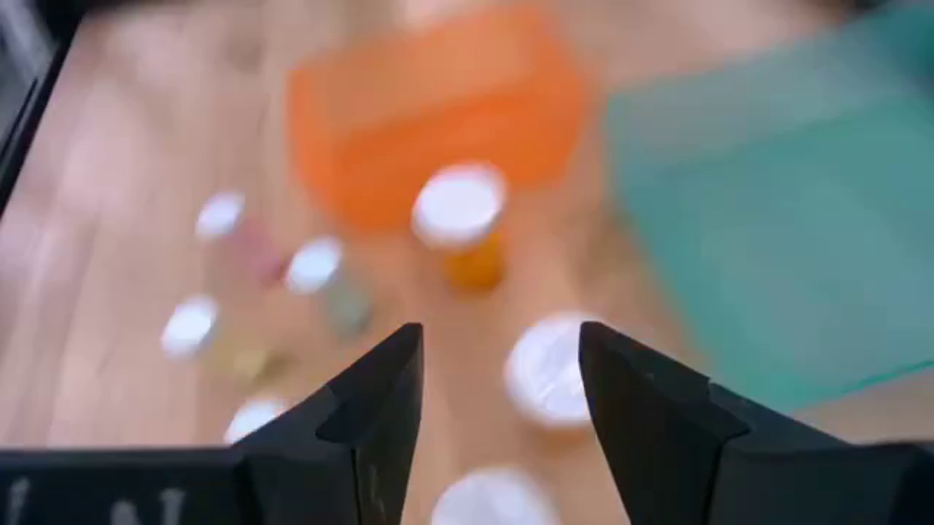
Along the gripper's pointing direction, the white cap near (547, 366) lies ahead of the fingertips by 7 cm.
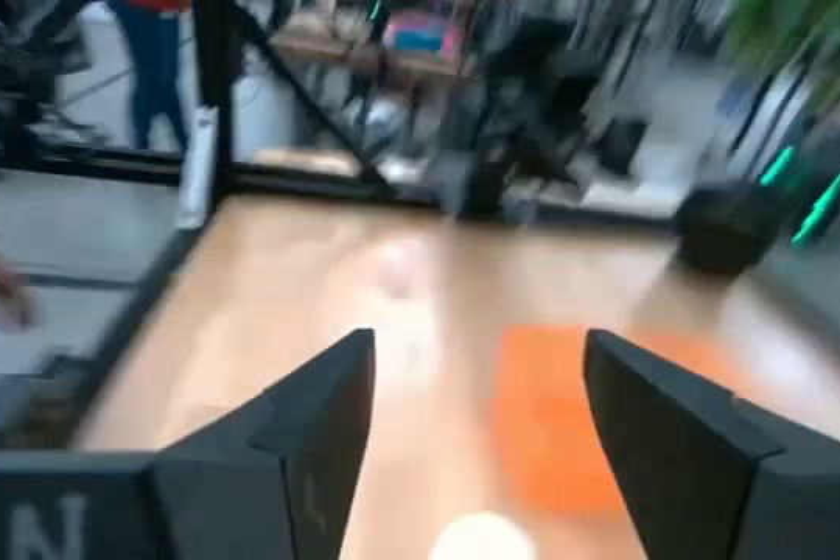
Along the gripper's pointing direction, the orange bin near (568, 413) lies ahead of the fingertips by 27 cm.
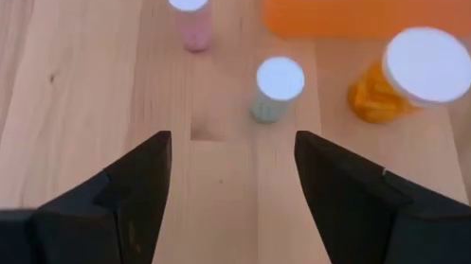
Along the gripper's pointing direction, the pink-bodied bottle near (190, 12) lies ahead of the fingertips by 10 cm.
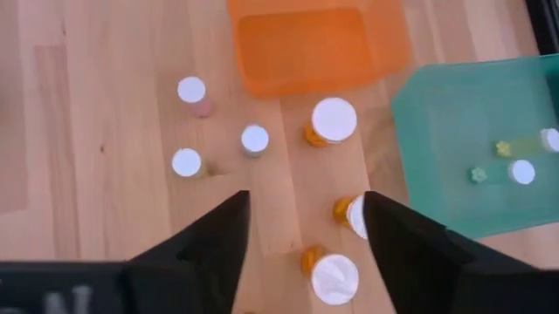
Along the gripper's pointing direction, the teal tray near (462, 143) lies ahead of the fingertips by 25 cm.
